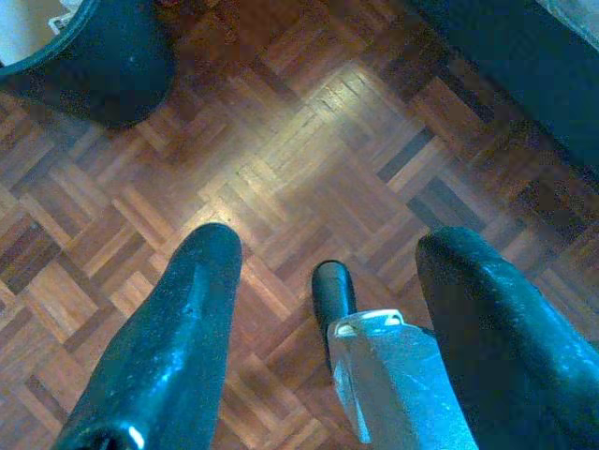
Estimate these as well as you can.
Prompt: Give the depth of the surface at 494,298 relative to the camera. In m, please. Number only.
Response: 0.067

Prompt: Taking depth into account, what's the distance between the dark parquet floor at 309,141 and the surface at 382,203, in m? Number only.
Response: 0.172

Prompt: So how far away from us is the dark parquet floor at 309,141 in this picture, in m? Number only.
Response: 0.670

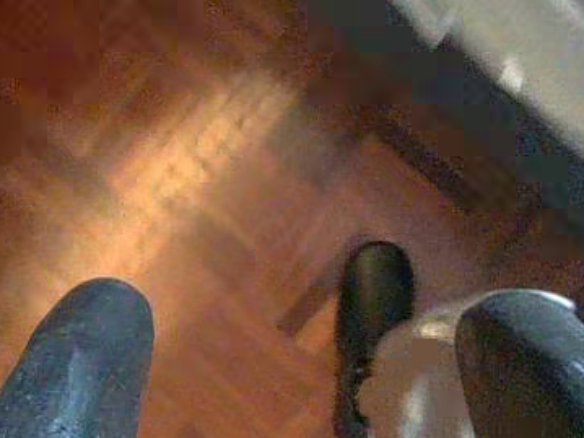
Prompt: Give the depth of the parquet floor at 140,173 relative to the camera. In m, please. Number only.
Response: 0.632

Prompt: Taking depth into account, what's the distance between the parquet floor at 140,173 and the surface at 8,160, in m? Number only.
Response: 0.133

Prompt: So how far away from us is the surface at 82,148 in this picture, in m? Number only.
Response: 0.635

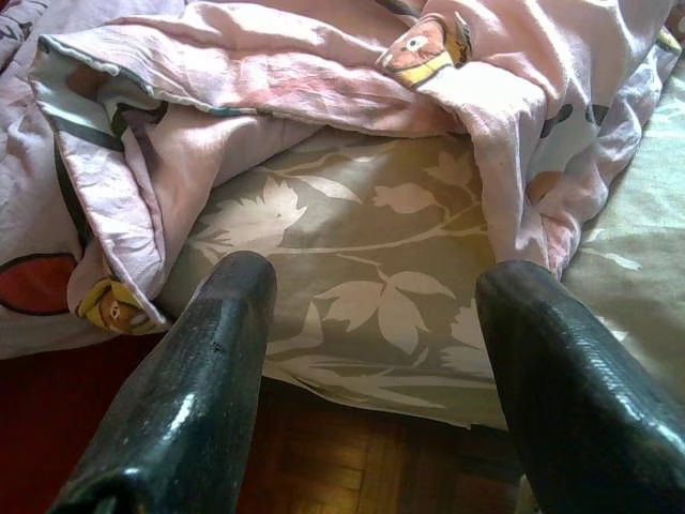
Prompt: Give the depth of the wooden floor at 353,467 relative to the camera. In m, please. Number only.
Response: 0.644

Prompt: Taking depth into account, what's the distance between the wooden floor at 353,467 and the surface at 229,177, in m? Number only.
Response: 0.507

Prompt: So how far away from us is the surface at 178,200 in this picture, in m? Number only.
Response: 0.303

